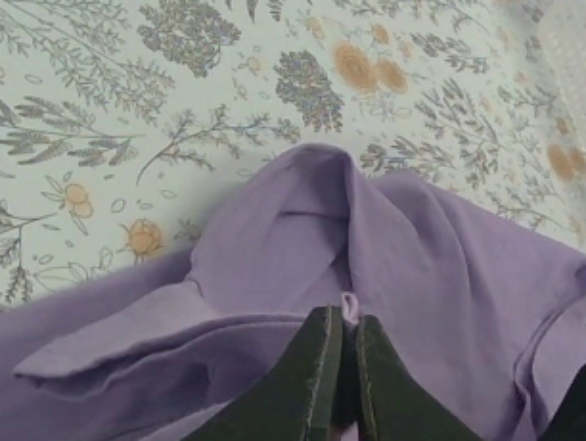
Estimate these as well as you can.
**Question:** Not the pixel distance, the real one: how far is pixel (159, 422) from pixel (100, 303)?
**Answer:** 5.8 centimetres

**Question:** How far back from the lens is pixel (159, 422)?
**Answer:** 31.6 centimetres

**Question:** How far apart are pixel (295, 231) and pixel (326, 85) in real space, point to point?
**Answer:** 13.9 centimetres

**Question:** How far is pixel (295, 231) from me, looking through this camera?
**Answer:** 42.0 centimetres

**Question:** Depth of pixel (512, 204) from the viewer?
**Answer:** 61.0 centimetres

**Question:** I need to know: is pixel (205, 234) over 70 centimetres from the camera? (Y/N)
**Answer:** N

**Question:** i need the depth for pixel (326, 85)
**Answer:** 51.6 centimetres

